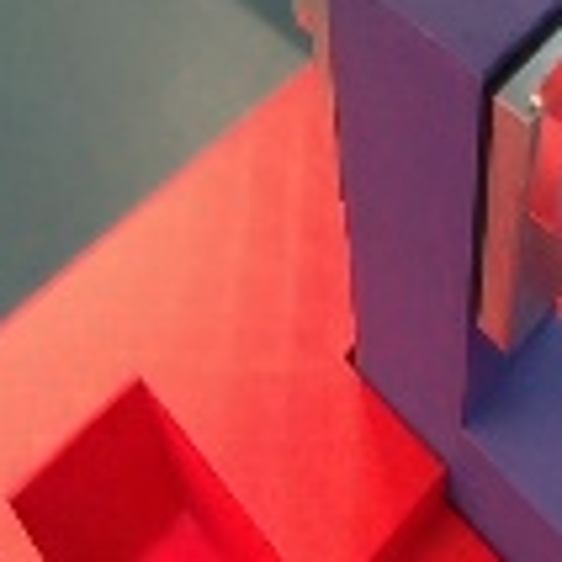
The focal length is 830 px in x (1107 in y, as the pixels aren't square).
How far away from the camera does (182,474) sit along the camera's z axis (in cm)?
20.5

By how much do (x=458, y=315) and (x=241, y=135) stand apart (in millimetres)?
100

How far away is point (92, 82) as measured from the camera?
1.088ft

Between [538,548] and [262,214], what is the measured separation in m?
0.10

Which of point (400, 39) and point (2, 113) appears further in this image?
point (2, 113)

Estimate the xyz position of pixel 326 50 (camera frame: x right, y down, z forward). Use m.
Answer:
(0.008, -0.029, 0.146)

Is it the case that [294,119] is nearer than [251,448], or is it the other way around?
[251,448]

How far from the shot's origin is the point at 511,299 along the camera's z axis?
0.13 m

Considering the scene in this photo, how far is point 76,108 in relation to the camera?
0.33 m

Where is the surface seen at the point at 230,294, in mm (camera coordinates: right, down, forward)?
(-11, 3, 199)

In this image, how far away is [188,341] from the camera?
7.61 inches

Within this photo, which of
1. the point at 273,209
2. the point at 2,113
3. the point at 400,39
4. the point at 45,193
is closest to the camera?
the point at 400,39

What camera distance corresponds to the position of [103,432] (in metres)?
0.19

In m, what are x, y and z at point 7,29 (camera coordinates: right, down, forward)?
(-0.106, -0.074, 0.354)

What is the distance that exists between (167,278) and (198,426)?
3.4cm

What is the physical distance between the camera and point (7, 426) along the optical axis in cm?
18.8

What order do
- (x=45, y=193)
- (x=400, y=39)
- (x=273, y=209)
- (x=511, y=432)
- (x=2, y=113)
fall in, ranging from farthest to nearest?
1. (x=2, y=113)
2. (x=45, y=193)
3. (x=273, y=209)
4. (x=511, y=432)
5. (x=400, y=39)

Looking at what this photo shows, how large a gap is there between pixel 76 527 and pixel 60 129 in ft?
0.50

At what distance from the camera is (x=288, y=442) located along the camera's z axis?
0.18 metres

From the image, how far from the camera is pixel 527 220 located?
12.3cm

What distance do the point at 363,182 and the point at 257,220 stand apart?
64 mm

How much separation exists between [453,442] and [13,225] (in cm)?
18.9
